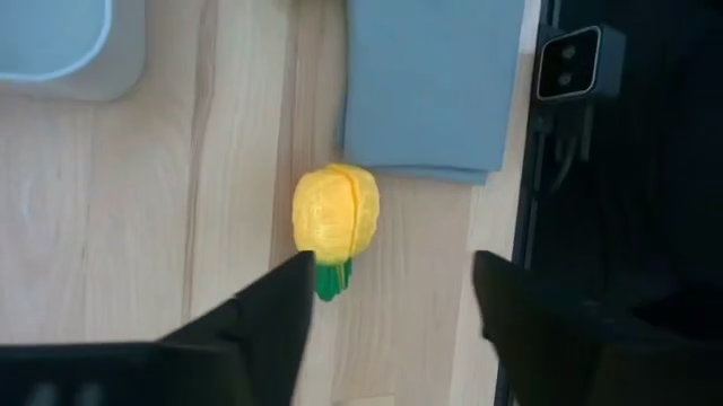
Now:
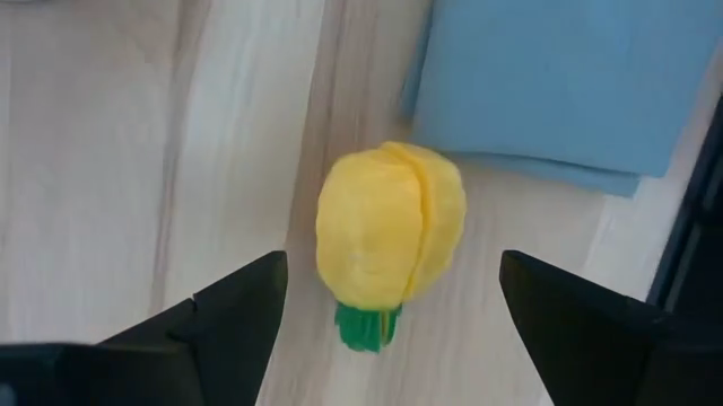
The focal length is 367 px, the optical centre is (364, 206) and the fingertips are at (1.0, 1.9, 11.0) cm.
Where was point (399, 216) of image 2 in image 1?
[341, 203]
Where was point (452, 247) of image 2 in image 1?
[374, 219]
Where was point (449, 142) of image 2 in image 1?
[367, 159]
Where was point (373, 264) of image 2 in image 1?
[329, 232]
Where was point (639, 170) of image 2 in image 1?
[485, 167]
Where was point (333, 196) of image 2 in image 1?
[301, 195]
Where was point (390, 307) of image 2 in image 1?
[343, 259]
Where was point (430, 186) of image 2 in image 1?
[357, 185]
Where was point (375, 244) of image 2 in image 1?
[329, 220]
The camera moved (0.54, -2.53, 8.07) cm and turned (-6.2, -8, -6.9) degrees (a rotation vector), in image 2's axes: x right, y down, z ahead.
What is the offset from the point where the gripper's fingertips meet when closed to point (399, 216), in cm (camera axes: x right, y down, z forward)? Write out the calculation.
In image 1: (341, 203)
Lens distortion: small
Without the rotation = (341, 203) rotated by (6.2, 8, 6.9) degrees = (395, 163)
Shift in y = 163 - 216 = -53 px
Pixels from centre = 163 - 206 = -43 px
Depth = (focal length * move down - pixels from centre * move ahead) / shift = (367 * (-2.53) - (-43) * 8.07) / (-53) = (-928.51 - (-347.01)) / (-53) = -581.5 / (-53) = 11.0 cm
Right of the camera = (x - centre x) * depth / focal length = (399 - 364) * 11.0 / 367 = 1.0 cm
Down from the camera = (y - centre y) * depth / focal length = (216 - 206) * 11.0 / 367 = 0.3 cm
From the fingertips = (right, down, depth) - fingertips = (1.0, 0.3, 11.0) - (1.0, 1.9, 11.0) = (0.0, -1.6, 0.0) cm
If I closed now, would that point be between the fingertips? maybe
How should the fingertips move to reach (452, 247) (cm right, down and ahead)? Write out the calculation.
In image 1: (374, 219)
Lens distortion: small
Without the rotation = (374, 219) rotated by (6.2, 8, 6.9) degrees = (427, 183)
Shift in y = 183 - 247 = -64 px
Pixels from centre = 183 - 206 = -23 px
Depth = (focal length * move down - pixels from centre * move ahead) / shift = (367 * (-2.53) - (-23) * 8.07) / (-64) = (-928.51 - (-185.61)) / (-64) = -742.9 / (-64) = 11.6 cm
Right of the camera = (x - centre x) * depth / focal length = (452 - 364) * 11.6 / 367 = 2.8 cm
Down from the camera = (y - centre y) * depth / focal length = (247 - 206) * 11.6 / 367 = 1.3 cm
From the fingertips = (right, down, depth) - fingertips = (2.8, 1.3, 11.6) - (1.0, 1.9, 11.0) = (1.8, -0.6, 0.6) cm
If I closed now, would that point be between the fingertips? maybe
